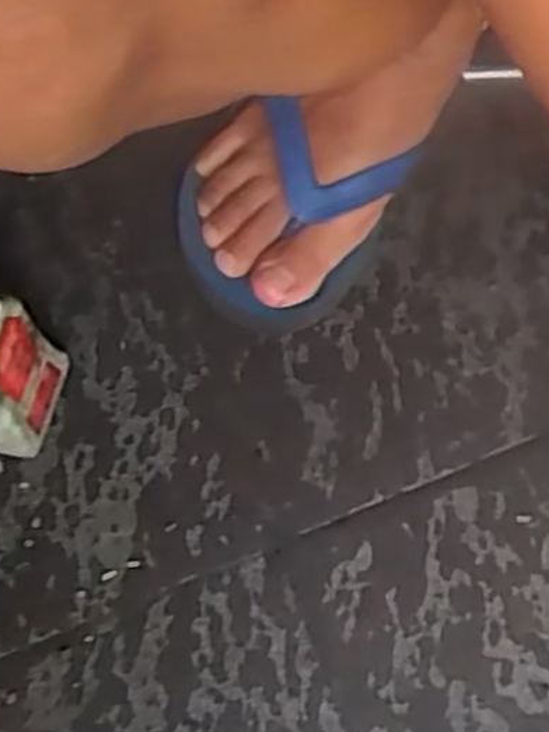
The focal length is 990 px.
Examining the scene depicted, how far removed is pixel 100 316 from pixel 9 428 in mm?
92

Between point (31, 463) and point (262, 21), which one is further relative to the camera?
point (31, 463)

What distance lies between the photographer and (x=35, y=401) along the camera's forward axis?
0.484 meters

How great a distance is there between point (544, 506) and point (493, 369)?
74 mm

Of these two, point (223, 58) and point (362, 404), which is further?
point (362, 404)

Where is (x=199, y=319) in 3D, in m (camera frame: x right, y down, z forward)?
(-0.039, -0.025, 0.524)

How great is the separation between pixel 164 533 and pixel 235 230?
0.513ft

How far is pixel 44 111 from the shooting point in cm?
19.7

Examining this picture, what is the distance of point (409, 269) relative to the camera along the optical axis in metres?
0.532

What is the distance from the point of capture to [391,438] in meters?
0.500

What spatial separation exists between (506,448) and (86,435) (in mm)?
211

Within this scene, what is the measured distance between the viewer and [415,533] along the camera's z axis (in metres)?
0.482

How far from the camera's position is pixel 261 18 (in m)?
0.229

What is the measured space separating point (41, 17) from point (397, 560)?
355 millimetres

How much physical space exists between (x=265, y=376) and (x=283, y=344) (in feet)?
0.064

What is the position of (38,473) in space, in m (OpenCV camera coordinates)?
(-0.116, 0.052, 0.500)

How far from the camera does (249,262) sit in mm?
513

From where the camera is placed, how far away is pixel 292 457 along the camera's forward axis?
501mm

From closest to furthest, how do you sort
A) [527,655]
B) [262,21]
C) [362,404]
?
[262,21] < [527,655] < [362,404]

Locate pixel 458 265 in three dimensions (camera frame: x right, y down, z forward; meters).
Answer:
(0.100, -0.054, 0.530)

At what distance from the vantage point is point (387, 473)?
49.5cm

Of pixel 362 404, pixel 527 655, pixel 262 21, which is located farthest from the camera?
pixel 362 404
